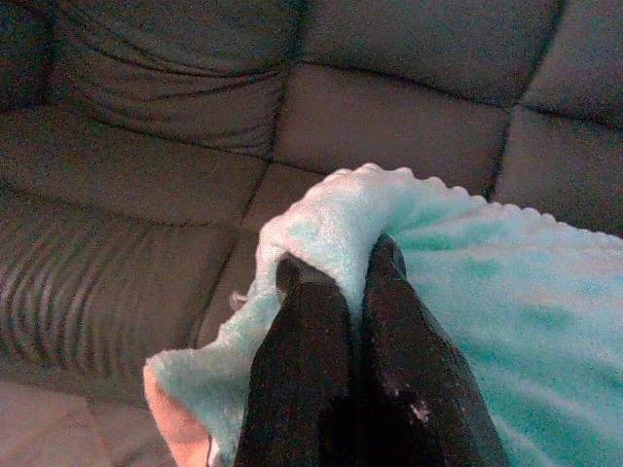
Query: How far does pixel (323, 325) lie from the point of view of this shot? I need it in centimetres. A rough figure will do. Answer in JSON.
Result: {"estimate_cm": 7}
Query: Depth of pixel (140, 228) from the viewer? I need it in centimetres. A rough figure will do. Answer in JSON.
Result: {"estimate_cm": 59}
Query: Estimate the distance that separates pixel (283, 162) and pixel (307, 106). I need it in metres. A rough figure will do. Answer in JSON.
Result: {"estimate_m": 0.13}
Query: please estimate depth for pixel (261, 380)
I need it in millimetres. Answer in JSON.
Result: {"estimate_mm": 62}
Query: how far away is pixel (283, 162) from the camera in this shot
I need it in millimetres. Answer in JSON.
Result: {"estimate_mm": 879}
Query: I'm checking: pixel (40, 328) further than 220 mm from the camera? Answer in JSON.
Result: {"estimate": true}
